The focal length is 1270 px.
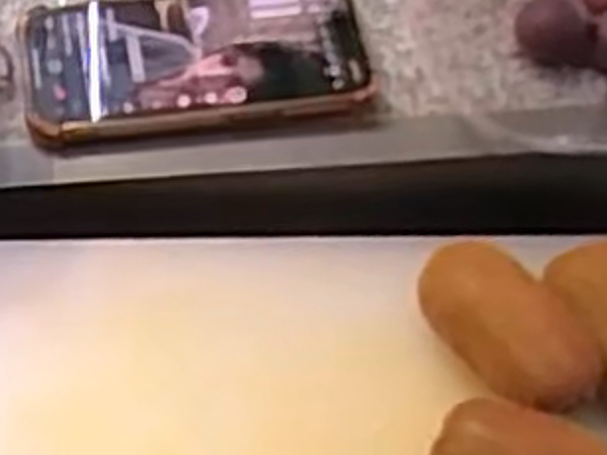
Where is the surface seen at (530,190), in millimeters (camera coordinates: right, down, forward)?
(100, -16, 604)

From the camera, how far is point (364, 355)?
0.544 metres

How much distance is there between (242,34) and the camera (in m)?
0.586

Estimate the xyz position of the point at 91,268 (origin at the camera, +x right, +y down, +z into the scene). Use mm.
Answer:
(-93, 18, 556)

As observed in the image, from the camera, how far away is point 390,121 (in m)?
0.577

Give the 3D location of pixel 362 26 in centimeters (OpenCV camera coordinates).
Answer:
(2.5, -9.2, 60.7)

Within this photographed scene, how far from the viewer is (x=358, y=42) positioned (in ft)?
1.931

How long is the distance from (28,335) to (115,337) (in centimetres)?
3.7

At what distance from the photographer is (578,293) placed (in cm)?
53.9

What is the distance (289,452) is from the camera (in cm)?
52.0

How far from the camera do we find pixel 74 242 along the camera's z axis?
56.0 cm

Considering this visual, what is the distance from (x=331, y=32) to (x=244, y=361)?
0.507ft

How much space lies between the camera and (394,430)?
20.66 inches

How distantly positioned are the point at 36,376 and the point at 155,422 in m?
0.053

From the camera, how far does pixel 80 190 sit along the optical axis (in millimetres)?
553
